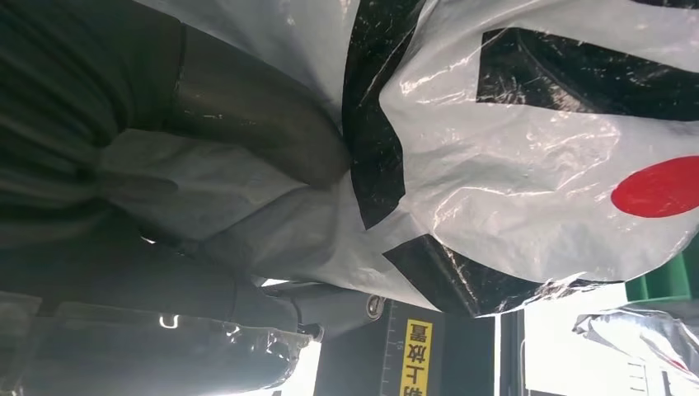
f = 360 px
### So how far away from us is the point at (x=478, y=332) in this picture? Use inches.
11.0 inches

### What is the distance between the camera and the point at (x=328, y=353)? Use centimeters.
26.8 centimeters

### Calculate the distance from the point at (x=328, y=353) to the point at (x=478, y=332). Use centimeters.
11.9 centimeters

